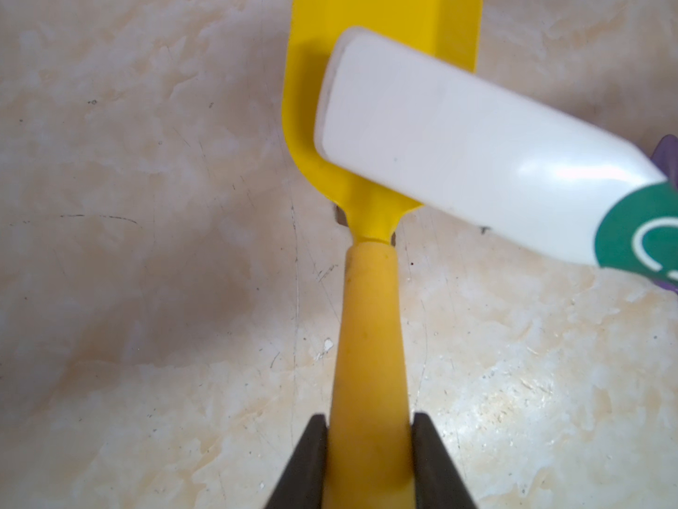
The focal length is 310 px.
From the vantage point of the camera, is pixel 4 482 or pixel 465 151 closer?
pixel 465 151

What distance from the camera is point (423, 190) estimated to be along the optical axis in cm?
9.1

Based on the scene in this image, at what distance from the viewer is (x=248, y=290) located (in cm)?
21.5

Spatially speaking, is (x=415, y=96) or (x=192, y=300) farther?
(x=192, y=300)

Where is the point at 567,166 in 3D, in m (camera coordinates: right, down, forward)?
(0.059, -0.021, 0.076)

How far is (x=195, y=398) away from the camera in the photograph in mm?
209

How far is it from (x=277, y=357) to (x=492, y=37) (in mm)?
269

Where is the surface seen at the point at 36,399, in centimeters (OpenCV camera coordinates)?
(-18.4, 8.3, 21.2)

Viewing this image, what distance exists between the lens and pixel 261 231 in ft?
0.716

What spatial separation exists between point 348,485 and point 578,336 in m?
0.217

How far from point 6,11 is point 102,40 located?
6.6 centimetres

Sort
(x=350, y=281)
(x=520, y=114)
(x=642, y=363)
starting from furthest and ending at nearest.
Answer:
(x=642, y=363)
(x=350, y=281)
(x=520, y=114)

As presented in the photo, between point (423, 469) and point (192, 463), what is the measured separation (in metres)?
0.194

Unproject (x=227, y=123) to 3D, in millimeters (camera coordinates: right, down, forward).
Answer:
(-76, -85, 226)

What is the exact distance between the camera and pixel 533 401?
20.3cm

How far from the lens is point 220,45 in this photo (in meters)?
0.232

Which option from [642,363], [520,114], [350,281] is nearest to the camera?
[520,114]

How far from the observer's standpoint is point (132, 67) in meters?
0.232

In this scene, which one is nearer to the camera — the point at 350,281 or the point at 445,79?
the point at 445,79

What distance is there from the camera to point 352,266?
0.105m

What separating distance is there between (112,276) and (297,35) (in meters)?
0.188

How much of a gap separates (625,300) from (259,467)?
0.891ft

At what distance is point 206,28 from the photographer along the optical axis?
0.233m
